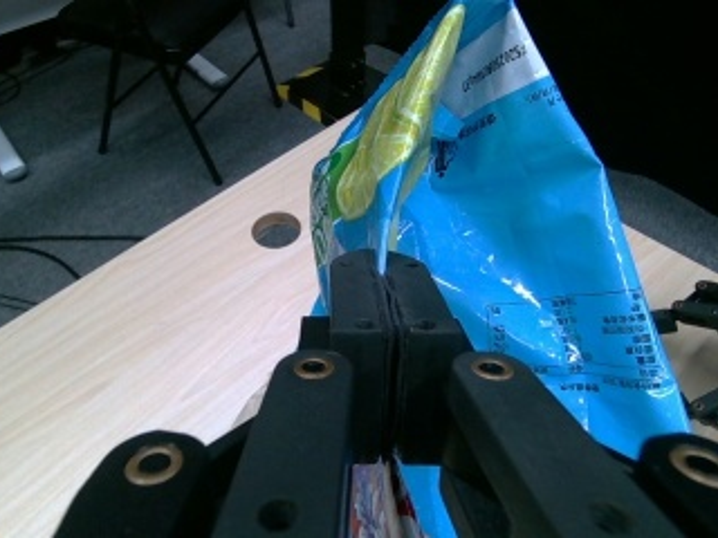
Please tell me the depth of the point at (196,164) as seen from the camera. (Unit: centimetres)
Around 148.9 cm.

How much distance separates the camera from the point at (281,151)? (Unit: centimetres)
Around 153.6 cm.

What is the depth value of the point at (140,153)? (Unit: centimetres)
Around 152.4 cm.

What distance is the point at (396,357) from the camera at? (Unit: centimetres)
Around 8.4 cm.

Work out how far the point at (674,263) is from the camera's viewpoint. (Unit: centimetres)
Around 46.3 cm.

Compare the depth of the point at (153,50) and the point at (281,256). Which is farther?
The point at (153,50).

